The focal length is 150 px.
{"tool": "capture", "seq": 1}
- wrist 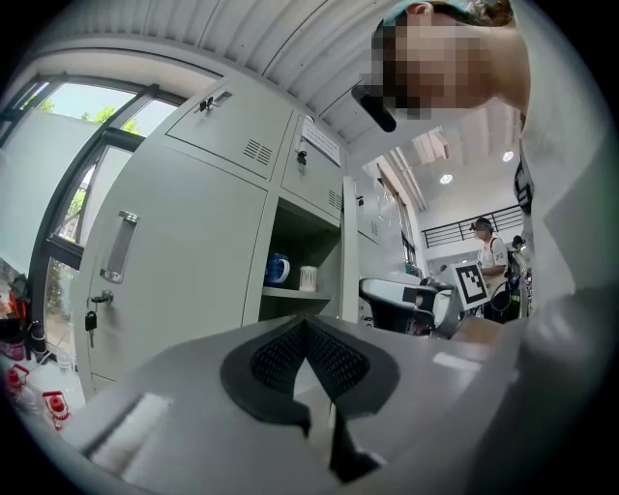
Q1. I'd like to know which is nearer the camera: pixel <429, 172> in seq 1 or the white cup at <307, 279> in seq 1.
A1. white cup at <307, 279> in seq 1

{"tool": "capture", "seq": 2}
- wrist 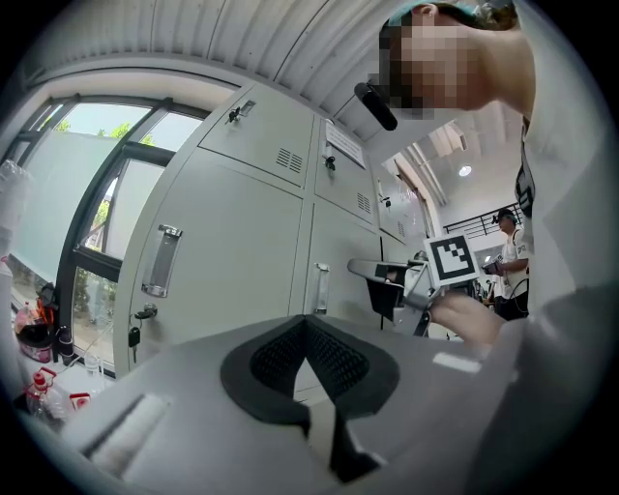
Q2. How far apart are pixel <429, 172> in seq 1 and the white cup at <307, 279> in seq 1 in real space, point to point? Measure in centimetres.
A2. 615.3

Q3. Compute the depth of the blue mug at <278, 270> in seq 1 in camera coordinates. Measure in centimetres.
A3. 36.7

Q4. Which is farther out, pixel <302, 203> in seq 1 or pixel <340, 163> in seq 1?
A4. pixel <340, 163> in seq 1

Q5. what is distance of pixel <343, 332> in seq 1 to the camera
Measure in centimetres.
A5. 7.3

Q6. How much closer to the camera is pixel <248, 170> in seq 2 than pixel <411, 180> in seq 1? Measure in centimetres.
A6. 414.0

